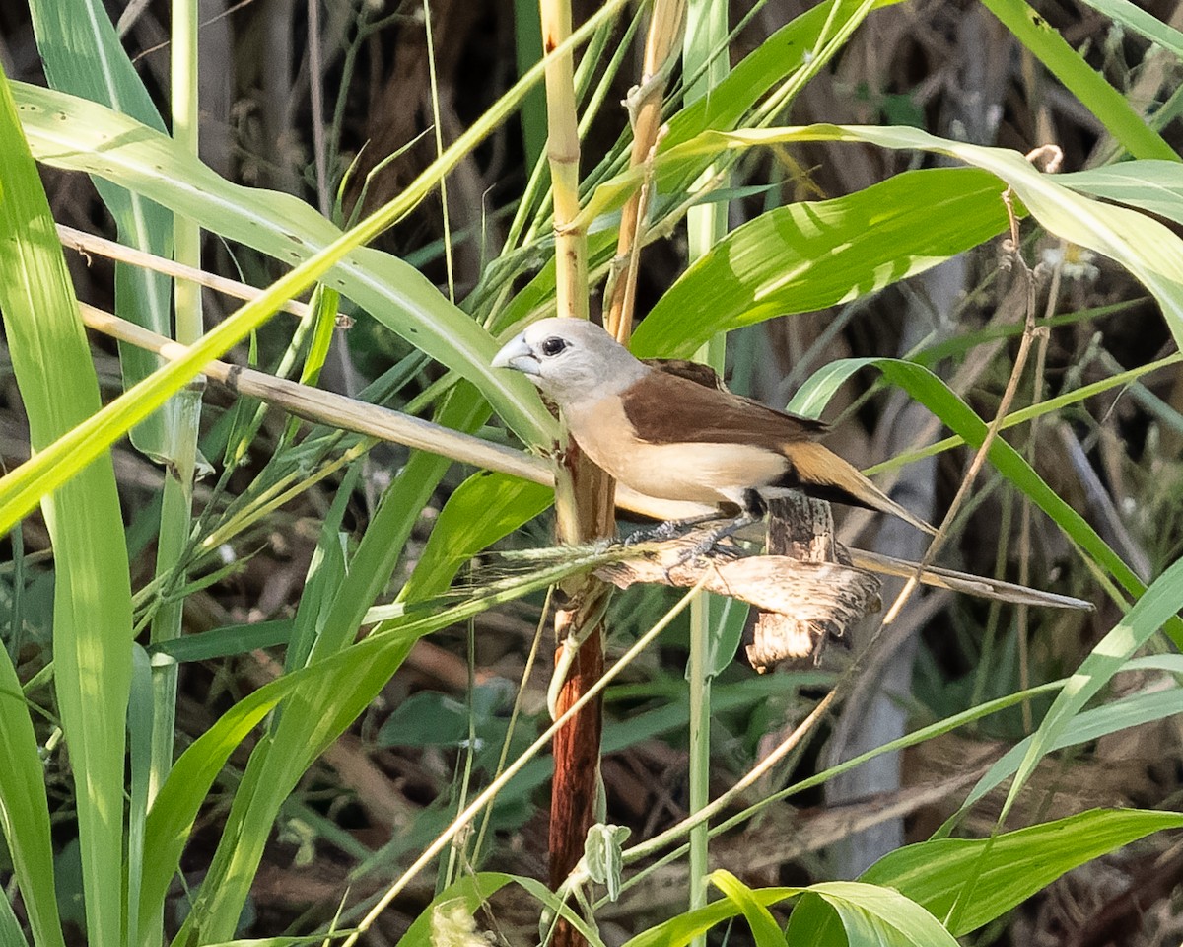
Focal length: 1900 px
How far away does the dry stalk at pixel (498, 460) sit from the point where this was shot in mm?
Answer: The depth is 435 mm.
Now find how far the dry stalk at pixel (498, 460) is from the bird at pixel (680, 427). [mm]
Answer: That's roughly 55 mm.
Please determine whether the green leaf at pixel (278, 237) is closer to the camera than the spot at (100, 68).
Answer: yes
How far from the camera would you say the bird at pixel (680, 427) is in mm?
Answer: 468 mm from the camera.
does the camera sit more than 200 mm from the spot at (675, 418)
Answer: yes
